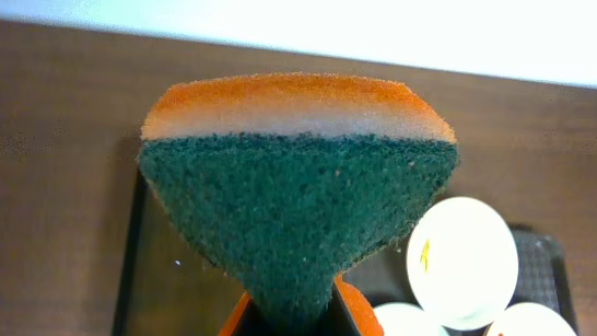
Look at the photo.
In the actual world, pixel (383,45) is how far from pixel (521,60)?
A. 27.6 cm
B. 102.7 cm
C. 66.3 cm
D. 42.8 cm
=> A
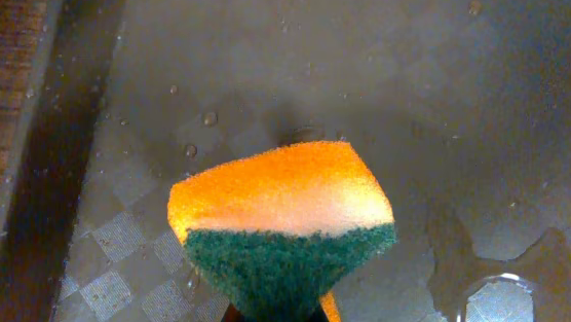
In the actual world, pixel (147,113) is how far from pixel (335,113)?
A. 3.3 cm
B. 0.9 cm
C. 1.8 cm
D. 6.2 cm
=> D
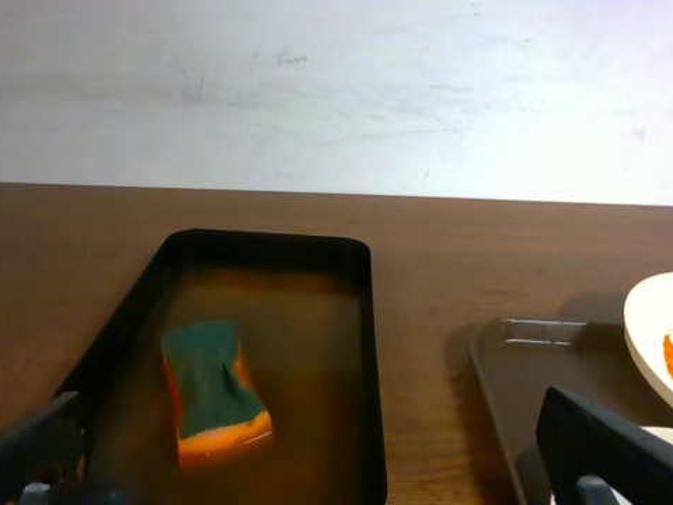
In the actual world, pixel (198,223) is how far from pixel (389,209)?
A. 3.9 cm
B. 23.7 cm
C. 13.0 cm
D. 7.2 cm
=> B
